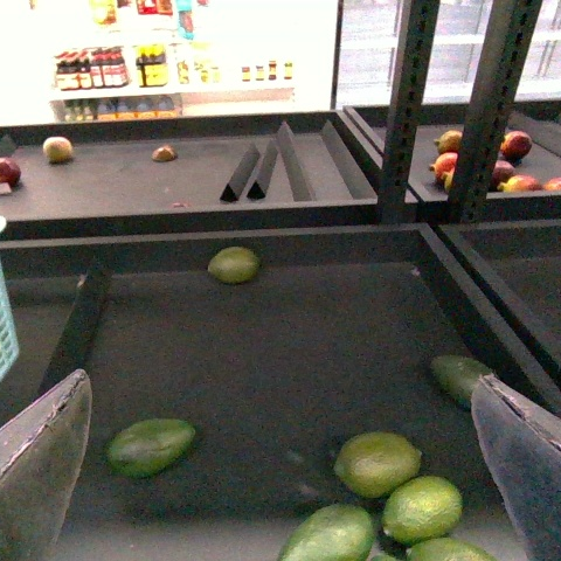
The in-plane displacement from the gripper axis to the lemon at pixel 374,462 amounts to 126 mm to the right and 325 mm down.
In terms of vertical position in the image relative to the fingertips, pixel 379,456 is further down.
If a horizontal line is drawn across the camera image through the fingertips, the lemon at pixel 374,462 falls below it.
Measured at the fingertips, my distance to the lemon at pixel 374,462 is 426 mm.
